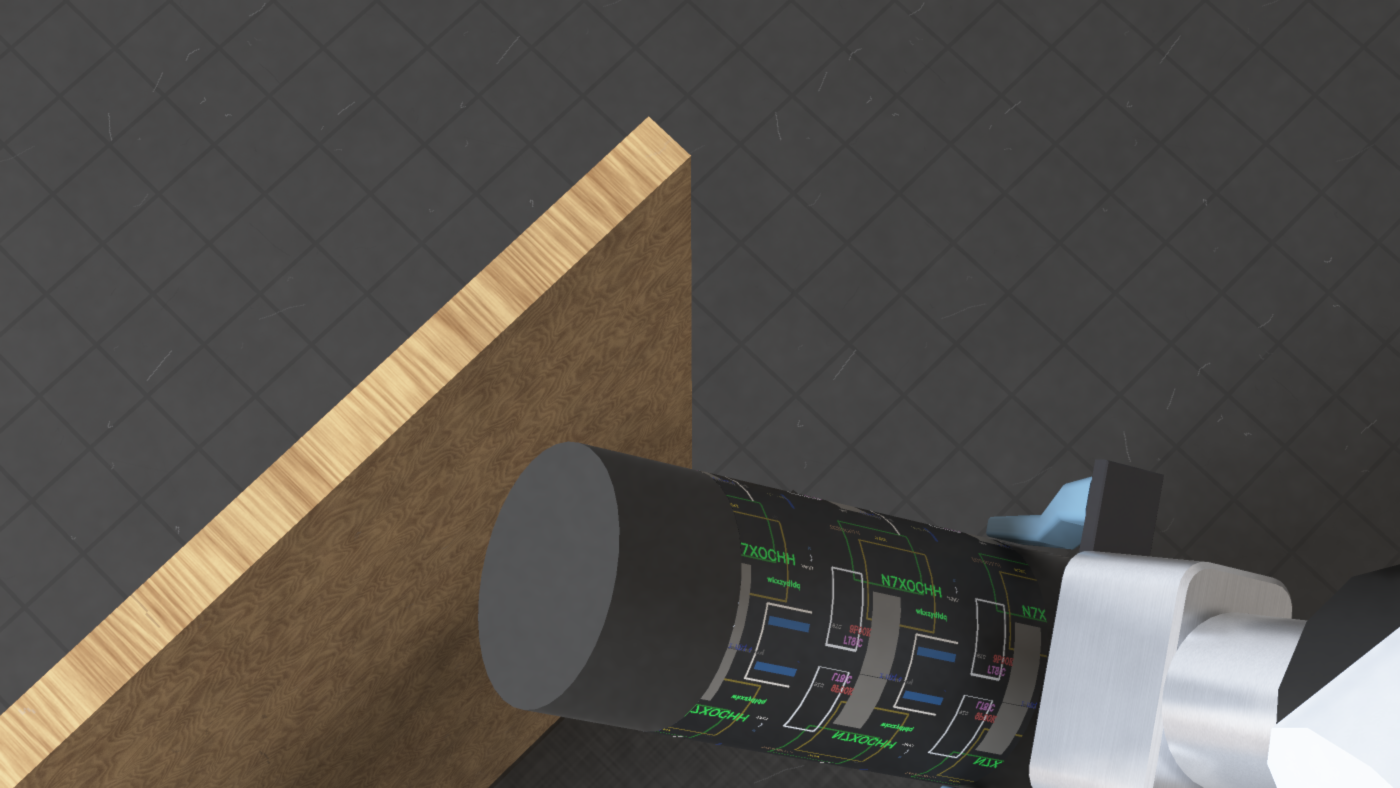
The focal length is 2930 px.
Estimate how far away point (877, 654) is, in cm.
83.0
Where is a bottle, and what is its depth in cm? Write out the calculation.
Position in the image: (765, 620)
Edges: (484, 564), (1046, 665)
Span in the image = √((1046 - 484)² + (665 - 564)²) = 571 px
Actual span ≈ 16.8 cm
Distance = focal length × actual span / span in the image = 2930 × 16.8 / 571 = 86.2 cm
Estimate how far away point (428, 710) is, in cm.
128.8
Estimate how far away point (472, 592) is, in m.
1.19
